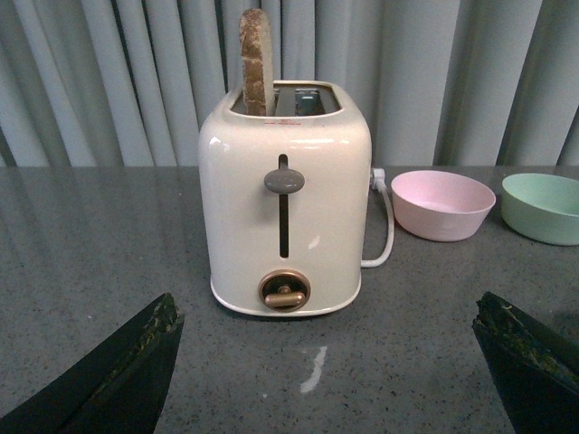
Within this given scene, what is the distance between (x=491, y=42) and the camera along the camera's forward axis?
52.0 centimetres

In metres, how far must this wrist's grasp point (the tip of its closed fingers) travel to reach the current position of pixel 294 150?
0.141

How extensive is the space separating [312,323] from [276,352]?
4.1 cm

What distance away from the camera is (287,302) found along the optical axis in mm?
261

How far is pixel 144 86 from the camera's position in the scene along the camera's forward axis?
537 mm

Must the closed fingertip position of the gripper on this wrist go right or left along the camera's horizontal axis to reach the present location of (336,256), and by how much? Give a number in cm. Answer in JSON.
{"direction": "right", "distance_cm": 2.6}

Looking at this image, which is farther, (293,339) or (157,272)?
(157,272)

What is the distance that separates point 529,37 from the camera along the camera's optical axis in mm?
509

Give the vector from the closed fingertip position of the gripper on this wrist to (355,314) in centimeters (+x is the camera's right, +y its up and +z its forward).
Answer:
(4.7, -5.7, 20.6)

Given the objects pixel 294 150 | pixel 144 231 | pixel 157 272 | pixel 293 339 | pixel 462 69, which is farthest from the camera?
pixel 462 69

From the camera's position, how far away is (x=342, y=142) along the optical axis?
0.232m

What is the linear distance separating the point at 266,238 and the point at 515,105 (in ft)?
1.822

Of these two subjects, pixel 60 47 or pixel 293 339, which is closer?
pixel 293 339

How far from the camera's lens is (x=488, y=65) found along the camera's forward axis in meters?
0.534

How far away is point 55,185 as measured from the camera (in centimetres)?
54.5

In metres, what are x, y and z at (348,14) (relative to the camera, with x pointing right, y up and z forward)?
(0.081, 0.283, 0.490)

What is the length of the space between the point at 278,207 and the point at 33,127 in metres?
0.567

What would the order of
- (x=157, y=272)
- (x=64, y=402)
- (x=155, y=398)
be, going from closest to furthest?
1. (x=64, y=402)
2. (x=155, y=398)
3. (x=157, y=272)

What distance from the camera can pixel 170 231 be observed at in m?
0.426

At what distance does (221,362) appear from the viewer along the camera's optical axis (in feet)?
0.874

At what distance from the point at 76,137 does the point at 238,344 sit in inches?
19.48

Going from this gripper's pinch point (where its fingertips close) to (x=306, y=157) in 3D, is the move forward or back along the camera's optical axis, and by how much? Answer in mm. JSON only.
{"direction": "forward", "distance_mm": 126}

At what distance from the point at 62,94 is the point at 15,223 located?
22.3 centimetres

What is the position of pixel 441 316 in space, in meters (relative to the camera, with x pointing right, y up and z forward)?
(0.131, -0.080, 0.307)

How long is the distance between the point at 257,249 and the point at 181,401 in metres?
0.114

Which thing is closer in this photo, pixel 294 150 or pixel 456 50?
pixel 294 150

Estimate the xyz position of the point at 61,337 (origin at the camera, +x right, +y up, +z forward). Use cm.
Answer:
(-18.3, -9.3, 28.7)
